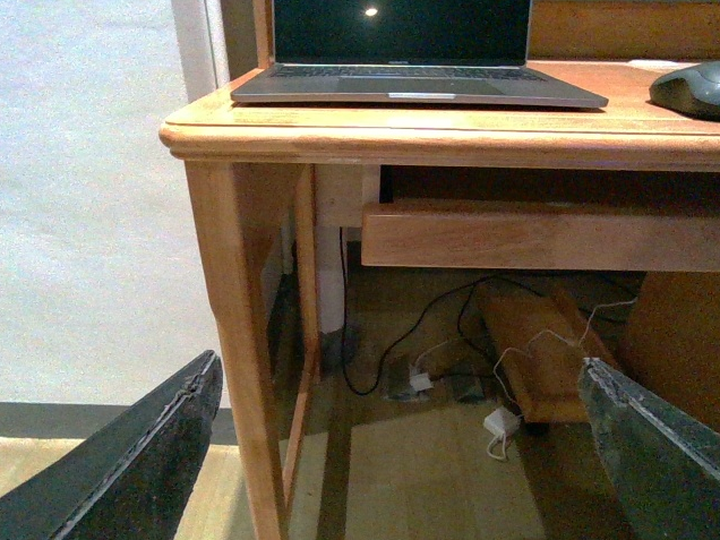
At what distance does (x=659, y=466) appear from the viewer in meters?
0.077

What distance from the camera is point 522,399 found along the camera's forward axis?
99.7 centimetres

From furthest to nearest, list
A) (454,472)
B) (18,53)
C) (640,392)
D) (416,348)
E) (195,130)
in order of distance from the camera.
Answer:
(416,348) → (454,472) → (18,53) → (195,130) → (640,392)

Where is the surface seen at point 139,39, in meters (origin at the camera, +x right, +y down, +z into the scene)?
(-0.264, -0.277, 0.542)

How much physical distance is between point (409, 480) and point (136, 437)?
2.999 feet

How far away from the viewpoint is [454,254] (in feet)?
1.122

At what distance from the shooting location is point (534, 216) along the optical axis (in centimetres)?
32.7

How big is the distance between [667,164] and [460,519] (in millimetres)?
741

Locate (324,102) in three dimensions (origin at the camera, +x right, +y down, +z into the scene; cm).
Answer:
(-2.8, -13.2, 35.8)

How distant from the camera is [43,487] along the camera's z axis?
0.202ft

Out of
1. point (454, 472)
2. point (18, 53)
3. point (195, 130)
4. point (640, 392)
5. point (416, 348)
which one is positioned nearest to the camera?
point (640, 392)

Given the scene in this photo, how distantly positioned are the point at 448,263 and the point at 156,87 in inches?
17.86

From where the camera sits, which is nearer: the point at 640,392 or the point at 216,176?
the point at 640,392

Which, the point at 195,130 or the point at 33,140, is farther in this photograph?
the point at 33,140

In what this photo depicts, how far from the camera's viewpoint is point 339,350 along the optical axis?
3.660 feet

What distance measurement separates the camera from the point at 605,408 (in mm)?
91

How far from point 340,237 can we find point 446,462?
515 millimetres

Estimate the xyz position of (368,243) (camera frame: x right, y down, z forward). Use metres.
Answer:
(0.006, -0.019, 0.340)

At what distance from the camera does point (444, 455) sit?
93.7 cm

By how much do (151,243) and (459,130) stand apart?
0.534 metres

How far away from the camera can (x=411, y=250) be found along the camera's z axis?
0.341 meters

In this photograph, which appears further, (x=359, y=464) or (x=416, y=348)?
(x=416, y=348)

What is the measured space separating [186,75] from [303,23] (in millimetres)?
169
